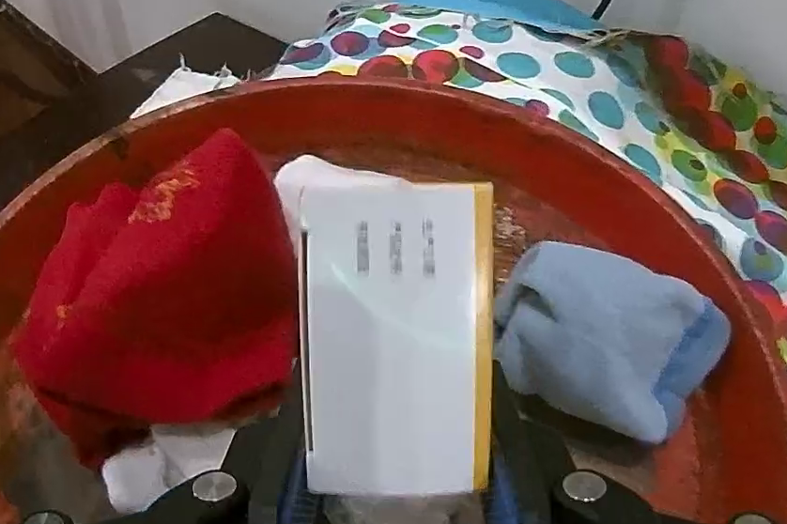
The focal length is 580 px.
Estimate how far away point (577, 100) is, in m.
0.292
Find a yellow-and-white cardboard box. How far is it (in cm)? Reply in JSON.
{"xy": [393, 333], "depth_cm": 8.7}
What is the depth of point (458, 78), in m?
0.299
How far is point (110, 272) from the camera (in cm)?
15.0
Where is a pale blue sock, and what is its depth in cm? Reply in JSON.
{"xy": [604, 338], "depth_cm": 17.1}
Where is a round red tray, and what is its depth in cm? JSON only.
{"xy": [763, 390], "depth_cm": 17.1}
